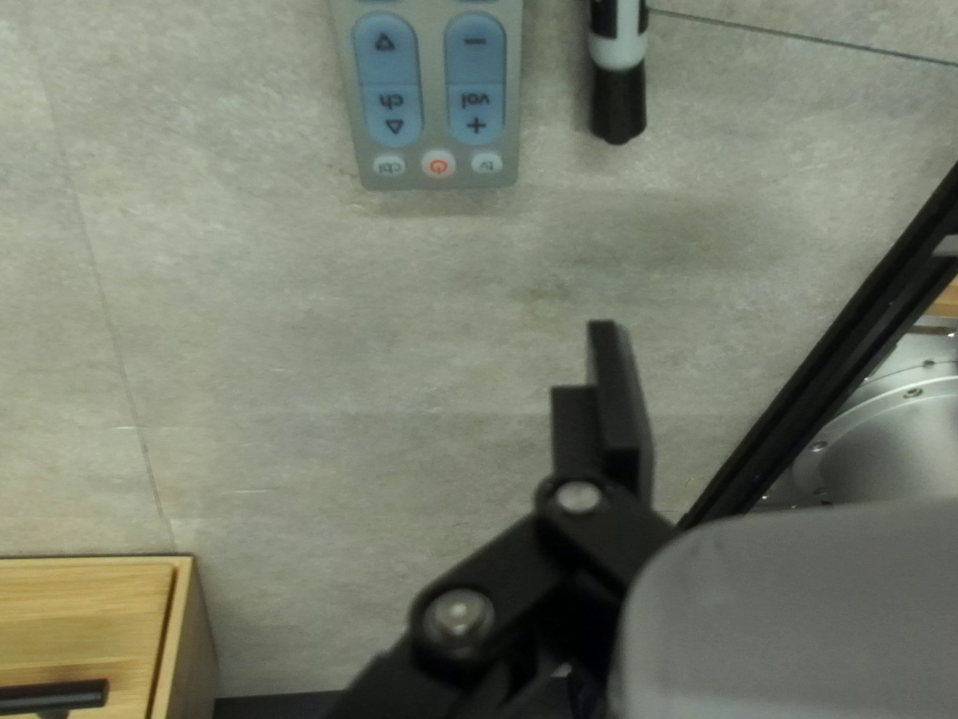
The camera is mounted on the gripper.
camera-to-black cap located at (618,85) distance (centimetres) = 22
length estimate for the black cap located at (618,85) (centimetres) = 2
